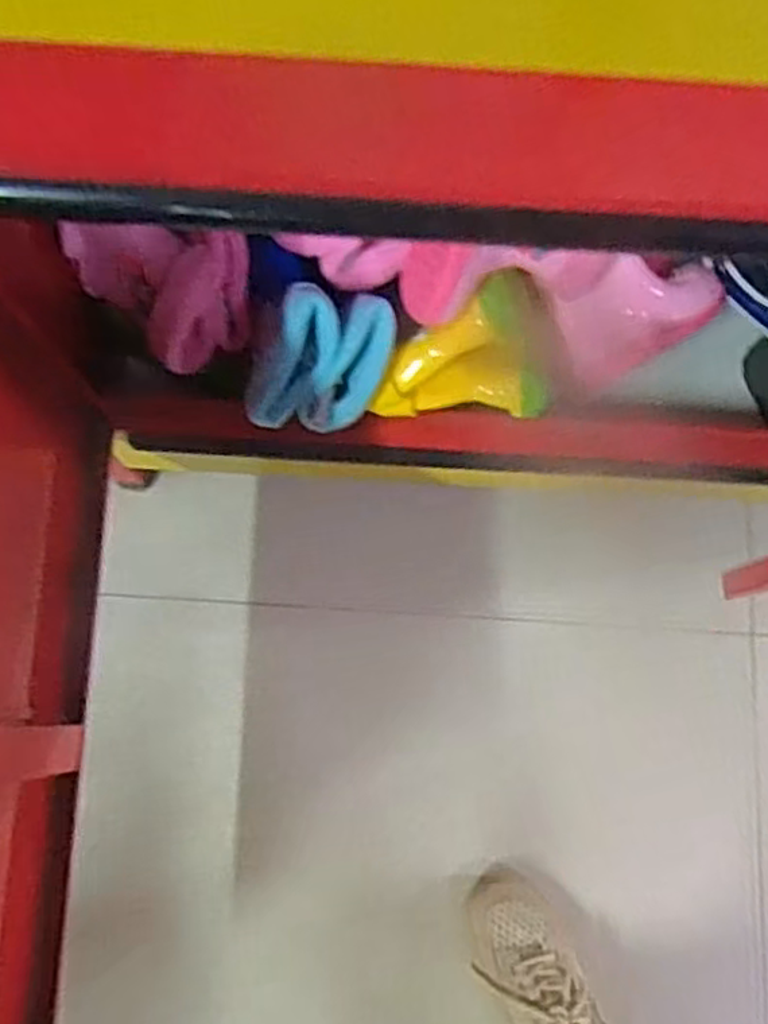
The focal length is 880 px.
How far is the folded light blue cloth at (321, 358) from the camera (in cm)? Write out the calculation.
Edges: (254, 358), (391, 358)
Actual size: about 11.7 cm
Apparent size = 391 - 254 = 137 px
Depth = focal length * actual size / apparent size = 880 * 11.7 / 137 = 75.2 cm
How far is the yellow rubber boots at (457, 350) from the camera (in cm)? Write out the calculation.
Edges: (372, 400), (552, 400)
Actual size: about 15.6 cm
Apparent size = 552 - 372 = 180 px
Depth = focal length * actual size / apparent size = 880 * 15.6 / 180 = 76.3 cm
